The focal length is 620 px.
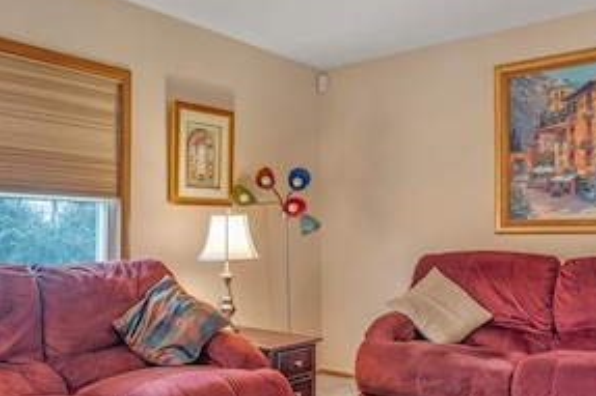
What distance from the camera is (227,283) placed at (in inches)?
145

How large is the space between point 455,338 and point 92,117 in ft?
7.80

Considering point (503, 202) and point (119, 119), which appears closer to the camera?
point (119, 119)

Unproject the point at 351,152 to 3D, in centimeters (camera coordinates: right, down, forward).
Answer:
(38, -33, 496)

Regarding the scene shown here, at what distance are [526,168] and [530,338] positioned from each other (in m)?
1.13

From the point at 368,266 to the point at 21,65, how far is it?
113 inches

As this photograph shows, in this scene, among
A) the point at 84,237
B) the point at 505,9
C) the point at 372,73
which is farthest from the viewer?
the point at 372,73

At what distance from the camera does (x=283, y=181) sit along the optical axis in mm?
4708

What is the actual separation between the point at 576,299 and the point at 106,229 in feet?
8.56

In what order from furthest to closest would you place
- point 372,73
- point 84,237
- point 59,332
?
point 372,73 > point 84,237 > point 59,332

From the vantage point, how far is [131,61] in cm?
357

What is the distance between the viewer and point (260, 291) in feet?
14.5

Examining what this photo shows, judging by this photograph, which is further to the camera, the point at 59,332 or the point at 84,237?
the point at 84,237

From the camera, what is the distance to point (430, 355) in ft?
11.0

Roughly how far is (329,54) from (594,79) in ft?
5.55

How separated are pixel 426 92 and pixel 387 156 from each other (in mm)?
514

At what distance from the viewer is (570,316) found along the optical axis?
11.9 ft

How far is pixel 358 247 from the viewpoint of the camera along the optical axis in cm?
486

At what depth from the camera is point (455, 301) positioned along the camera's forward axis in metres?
3.81

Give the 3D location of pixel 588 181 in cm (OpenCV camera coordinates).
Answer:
(168, -8, 406)

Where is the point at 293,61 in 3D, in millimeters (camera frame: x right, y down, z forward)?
(-62, -1018, 4877)

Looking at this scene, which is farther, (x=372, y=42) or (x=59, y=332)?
(x=372, y=42)

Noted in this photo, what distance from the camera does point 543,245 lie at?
4187mm
